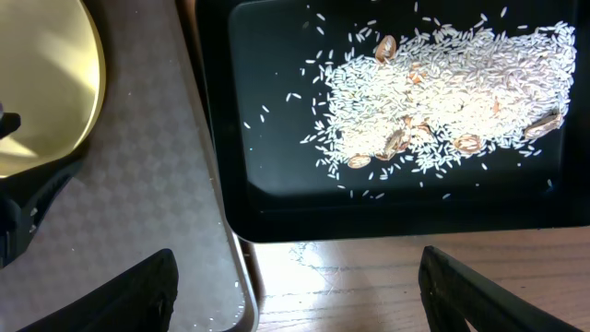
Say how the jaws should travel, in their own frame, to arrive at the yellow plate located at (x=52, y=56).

Left 19.6 cm / up 5.1 cm / forward 18.2 cm.

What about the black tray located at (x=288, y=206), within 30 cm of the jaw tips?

Yes.

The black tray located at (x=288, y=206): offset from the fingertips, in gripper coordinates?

Left 0.4 cm / down 6.7 cm / forward 14.6 cm.

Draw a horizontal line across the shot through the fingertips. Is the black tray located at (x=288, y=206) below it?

No.

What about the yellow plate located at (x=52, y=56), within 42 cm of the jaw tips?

Yes.

